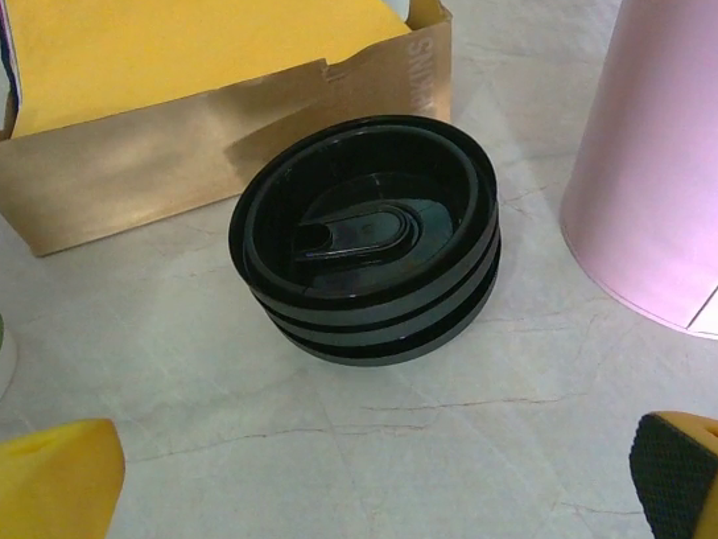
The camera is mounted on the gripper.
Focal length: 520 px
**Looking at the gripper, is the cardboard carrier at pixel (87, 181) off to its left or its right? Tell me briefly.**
Left, as far as I can tell.

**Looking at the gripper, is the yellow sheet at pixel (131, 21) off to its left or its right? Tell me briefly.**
Left, as far as I can tell.

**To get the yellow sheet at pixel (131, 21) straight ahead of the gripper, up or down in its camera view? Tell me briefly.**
In the picture, up.

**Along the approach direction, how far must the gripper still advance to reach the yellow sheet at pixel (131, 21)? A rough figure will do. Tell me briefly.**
243 millimeters in the pointing direction.

